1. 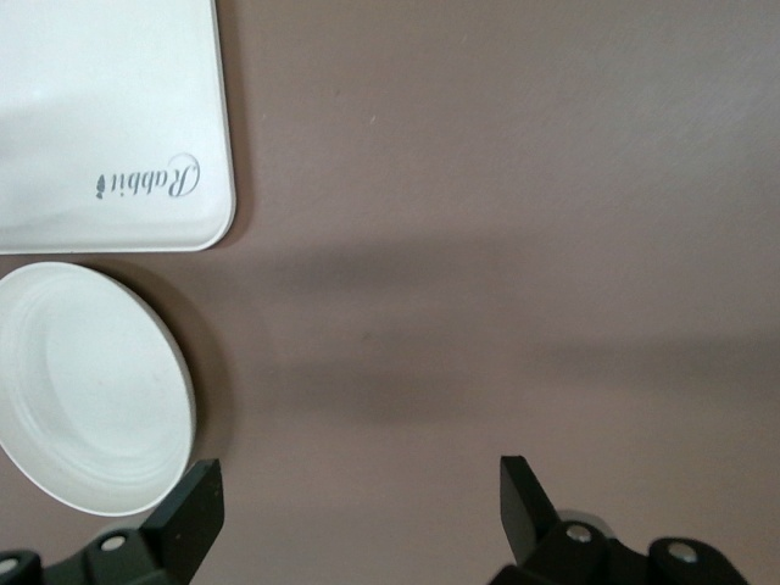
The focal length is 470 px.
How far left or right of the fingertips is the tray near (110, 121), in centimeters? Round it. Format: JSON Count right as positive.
{"right_cm": -17}
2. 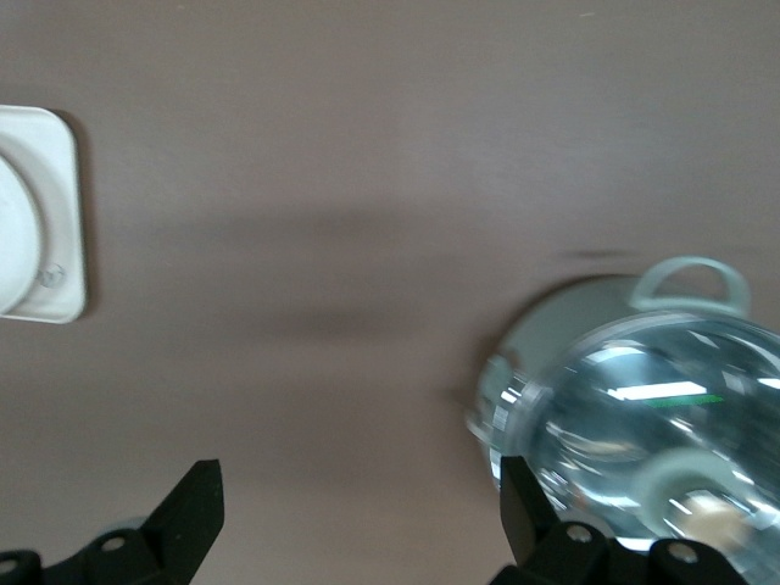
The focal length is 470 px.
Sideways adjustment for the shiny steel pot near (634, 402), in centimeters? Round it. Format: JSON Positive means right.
{"right_cm": 23}
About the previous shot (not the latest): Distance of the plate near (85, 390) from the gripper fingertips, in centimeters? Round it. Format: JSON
{"result_cm": 30}
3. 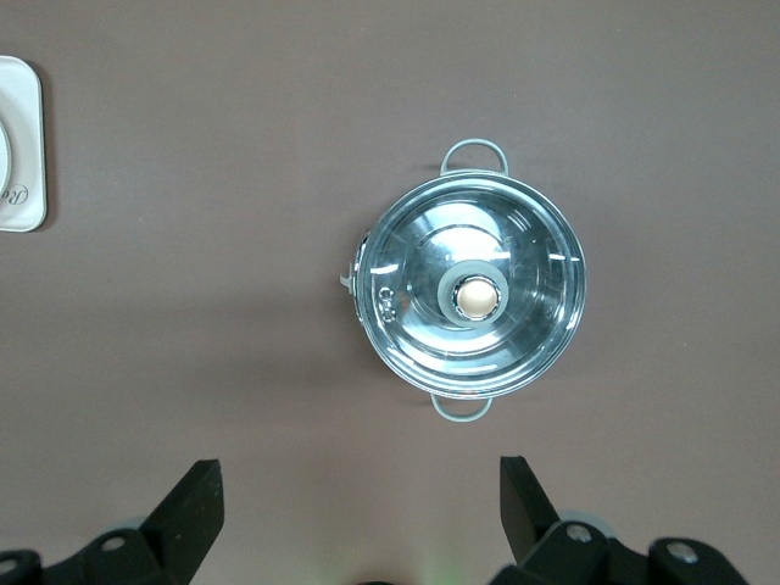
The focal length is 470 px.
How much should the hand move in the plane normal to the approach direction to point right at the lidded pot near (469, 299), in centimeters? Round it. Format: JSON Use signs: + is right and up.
{"right_cm": 9, "up_cm": 2}
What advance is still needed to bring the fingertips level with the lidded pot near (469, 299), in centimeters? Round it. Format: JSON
{"result_cm": 28}
